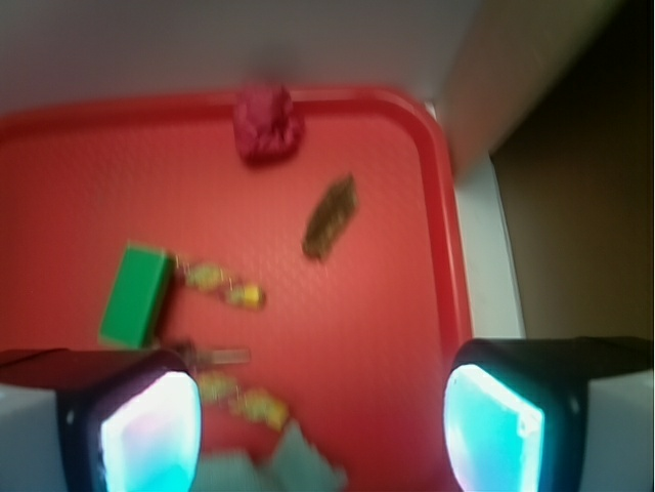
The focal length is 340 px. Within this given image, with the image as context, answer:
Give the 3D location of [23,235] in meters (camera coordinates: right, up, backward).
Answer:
(-0.228, 0.012, -0.250)

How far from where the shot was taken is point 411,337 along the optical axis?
0.24m

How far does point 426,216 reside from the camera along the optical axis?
0.26 m

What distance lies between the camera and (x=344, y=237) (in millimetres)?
250

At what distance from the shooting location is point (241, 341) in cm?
23.3

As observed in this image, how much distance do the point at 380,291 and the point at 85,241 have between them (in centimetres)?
22.4

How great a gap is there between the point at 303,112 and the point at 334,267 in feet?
0.41

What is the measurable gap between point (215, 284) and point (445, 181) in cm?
18.2

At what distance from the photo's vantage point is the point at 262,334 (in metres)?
0.23

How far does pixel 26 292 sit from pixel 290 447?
0.742ft

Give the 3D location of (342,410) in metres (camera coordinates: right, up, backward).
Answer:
(0.021, -0.107, -0.225)

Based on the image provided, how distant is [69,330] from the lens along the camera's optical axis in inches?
9.28

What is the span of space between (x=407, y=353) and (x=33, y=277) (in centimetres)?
28.5

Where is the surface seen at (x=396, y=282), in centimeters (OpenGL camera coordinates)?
(6.2, -2.3, -24.4)

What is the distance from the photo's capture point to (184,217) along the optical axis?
252mm

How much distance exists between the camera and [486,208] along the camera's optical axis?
0.26 metres

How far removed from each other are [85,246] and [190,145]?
112 mm

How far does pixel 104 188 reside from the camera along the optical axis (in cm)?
25.7
